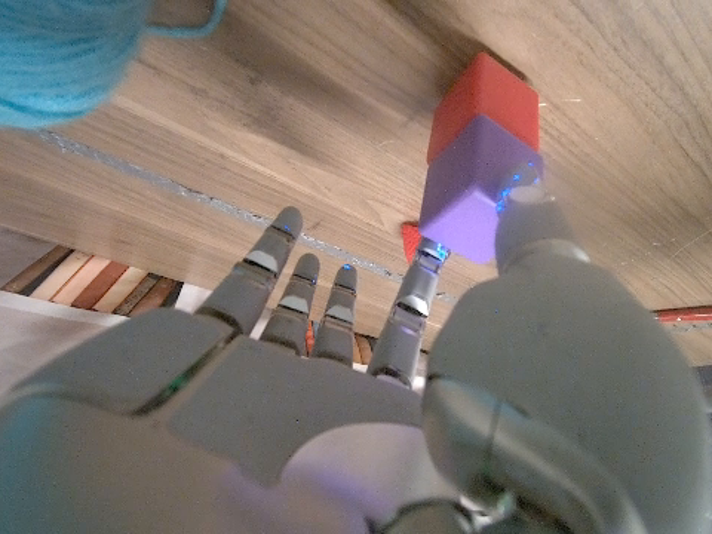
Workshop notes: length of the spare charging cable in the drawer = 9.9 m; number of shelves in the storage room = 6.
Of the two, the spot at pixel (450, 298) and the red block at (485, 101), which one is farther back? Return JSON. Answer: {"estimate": "spot at pixel (450, 298)"}
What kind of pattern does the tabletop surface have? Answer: Wood grain
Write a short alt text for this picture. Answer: A grey robotic hand reaches for blocks on a wooden surface, with a ball of yarn nearby.
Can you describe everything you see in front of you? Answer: My grey, jointed hand is extended over a wood-grained surface, with the thumb and one finger at a purple block that sits against a red one. A ball of teal yarn is in the upper left corner, with a loose strand trailing from it. Along the left edge, beyond the surface, there is a row of brown and tan strips.
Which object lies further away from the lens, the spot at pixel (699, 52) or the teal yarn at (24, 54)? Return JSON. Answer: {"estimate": "spot at pixel (699, 52)"}
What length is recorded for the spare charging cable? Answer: The spare charging cable is recorded as 9.9 m long.
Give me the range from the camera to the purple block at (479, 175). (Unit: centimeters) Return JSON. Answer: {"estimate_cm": 12.2}
